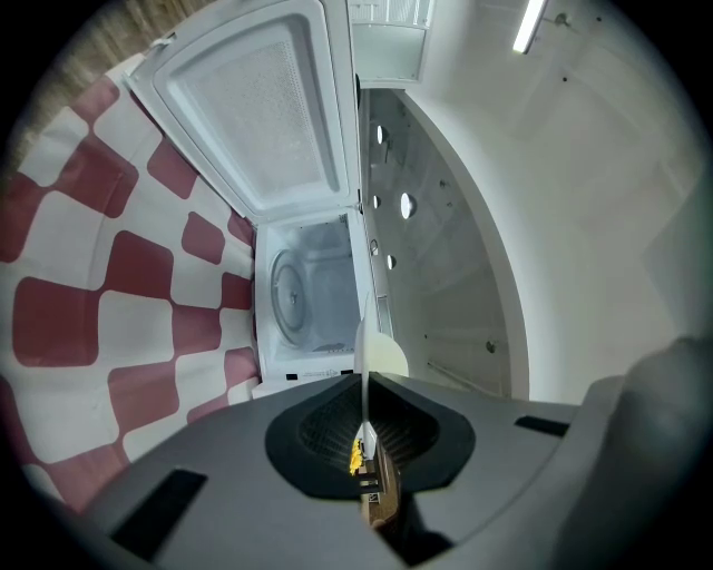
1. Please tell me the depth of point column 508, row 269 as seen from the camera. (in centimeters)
Roughly 105.1 cm.
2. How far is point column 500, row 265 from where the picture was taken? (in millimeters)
1124 mm.
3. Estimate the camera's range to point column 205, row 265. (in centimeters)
It's roughly 20.6 cm from the lens.
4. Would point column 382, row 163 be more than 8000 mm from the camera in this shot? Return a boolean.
false
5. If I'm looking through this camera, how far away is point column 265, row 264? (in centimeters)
Point column 265, row 264 sits about 31.8 cm away.
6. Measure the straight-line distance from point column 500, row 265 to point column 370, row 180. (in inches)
My estimate is 224.0 in.
